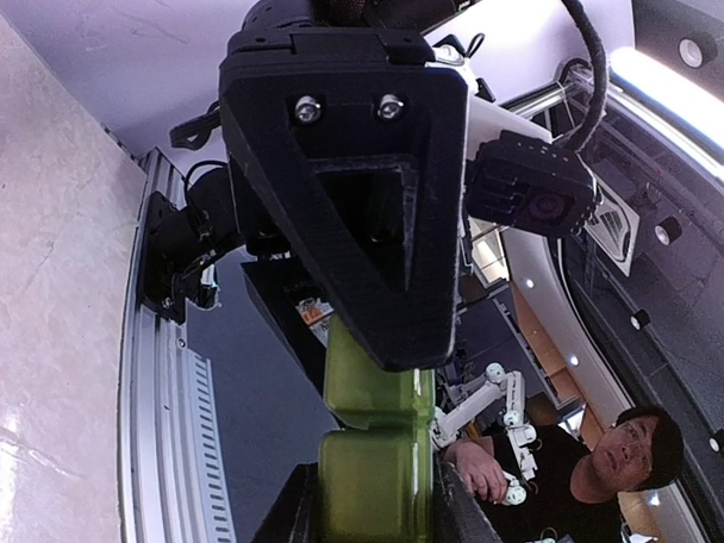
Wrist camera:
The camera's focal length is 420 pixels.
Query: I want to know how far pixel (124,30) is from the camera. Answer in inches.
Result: 17.8
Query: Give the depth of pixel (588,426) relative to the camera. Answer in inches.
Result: 175.7
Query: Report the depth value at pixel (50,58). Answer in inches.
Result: 16.8
